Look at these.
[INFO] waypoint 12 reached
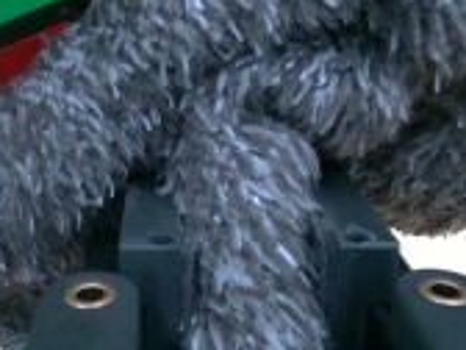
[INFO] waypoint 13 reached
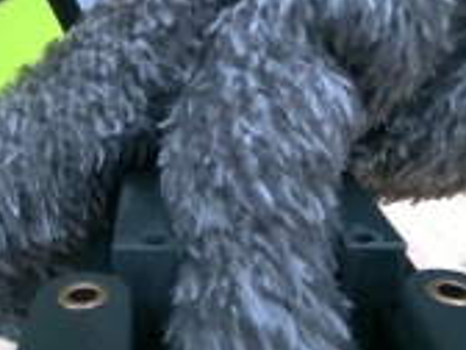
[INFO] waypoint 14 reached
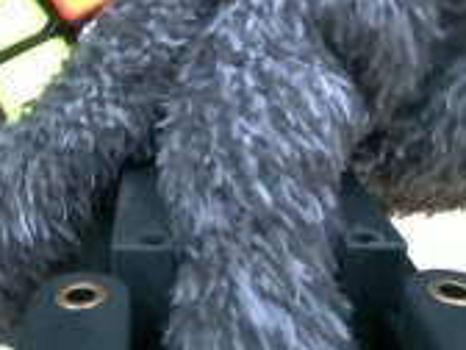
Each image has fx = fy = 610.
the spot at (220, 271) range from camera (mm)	71
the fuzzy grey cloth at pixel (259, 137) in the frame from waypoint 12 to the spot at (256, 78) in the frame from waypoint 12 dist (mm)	8
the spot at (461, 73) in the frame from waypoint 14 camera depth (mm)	83
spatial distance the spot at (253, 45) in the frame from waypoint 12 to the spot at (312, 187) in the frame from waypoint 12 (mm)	21
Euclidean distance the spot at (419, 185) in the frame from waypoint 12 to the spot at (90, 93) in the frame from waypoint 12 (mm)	52
